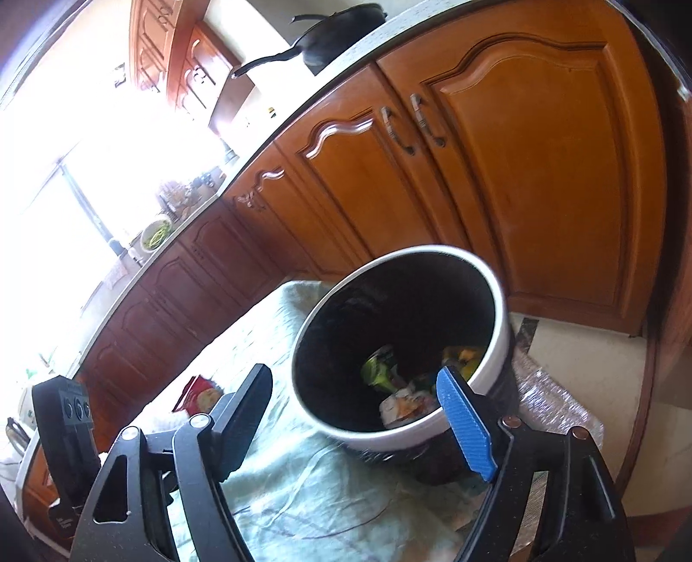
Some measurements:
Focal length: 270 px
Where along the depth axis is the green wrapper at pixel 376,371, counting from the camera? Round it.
31 centimeters
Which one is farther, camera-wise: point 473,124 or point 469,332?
point 473,124
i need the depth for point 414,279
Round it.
30 centimeters
